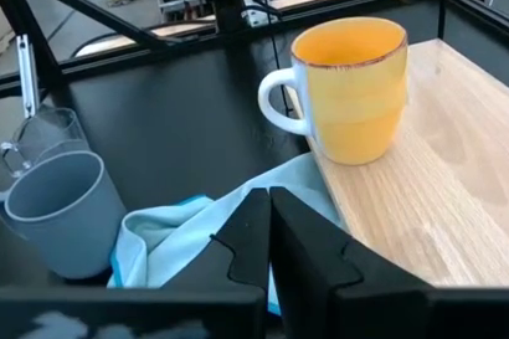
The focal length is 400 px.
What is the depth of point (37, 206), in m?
0.36
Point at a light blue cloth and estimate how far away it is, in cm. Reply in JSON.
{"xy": [164, 234], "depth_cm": 36.2}
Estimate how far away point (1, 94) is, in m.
0.78
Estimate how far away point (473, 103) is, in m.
0.37
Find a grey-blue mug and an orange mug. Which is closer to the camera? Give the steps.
Grey-blue mug: at (72, 220), depth ≈ 31.2 cm
Orange mug: at (345, 75), depth ≈ 28.0 cm
Compare the depths: 28.0 < 31.2
Closer: orange mug
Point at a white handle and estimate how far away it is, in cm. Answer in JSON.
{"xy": [279, 77], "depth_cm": 32.2}
